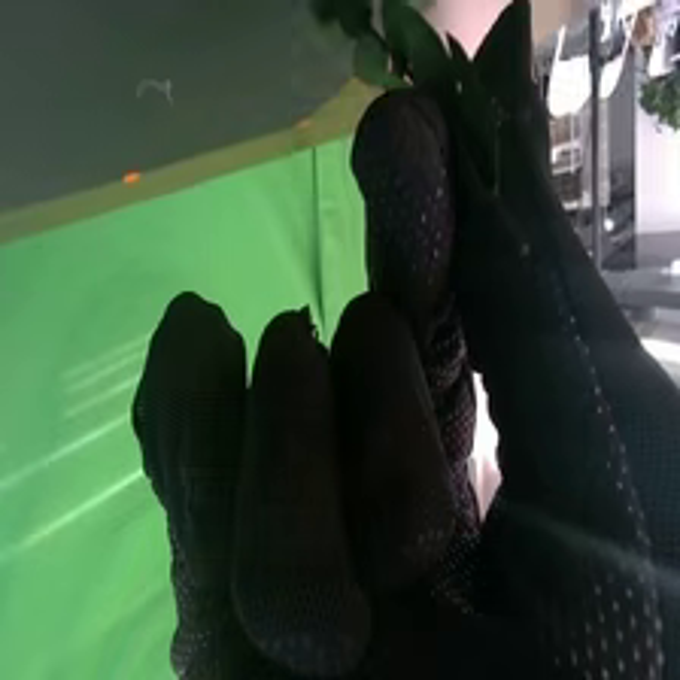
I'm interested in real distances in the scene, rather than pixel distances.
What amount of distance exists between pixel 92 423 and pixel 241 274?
50.4 cm

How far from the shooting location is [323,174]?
127.1cm

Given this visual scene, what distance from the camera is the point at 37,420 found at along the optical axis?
95.5cm

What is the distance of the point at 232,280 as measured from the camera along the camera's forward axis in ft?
3.763

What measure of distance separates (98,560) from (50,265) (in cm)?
51.8

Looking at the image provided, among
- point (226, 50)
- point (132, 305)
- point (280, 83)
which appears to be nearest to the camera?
point (226, 50)

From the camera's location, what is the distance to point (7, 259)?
35.38 inches

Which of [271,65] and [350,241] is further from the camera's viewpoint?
[350,241]

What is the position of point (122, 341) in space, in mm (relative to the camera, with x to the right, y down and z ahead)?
(-671, 6, 1038)

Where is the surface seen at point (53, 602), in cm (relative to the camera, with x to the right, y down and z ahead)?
(-86.5, 44.4, 101.5)

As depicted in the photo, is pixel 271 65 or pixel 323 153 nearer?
pixel 271 65

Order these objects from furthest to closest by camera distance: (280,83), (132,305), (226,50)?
(132,305) → (280,83) → (226,50)

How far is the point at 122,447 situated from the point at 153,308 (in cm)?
26.1

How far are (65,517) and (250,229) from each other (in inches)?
28.90

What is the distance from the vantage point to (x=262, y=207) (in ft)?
3.860

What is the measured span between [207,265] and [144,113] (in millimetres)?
994

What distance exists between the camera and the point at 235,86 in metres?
0.193

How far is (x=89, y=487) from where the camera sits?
1.027 meters

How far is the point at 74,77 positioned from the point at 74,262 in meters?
1.070

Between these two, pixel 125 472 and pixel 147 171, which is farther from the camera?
pixel 125 472

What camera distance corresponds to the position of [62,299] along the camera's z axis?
3.150 feet

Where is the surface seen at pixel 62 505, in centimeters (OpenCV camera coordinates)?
(-82.7, 27.8, 100.0)

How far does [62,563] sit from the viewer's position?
101.5 cm
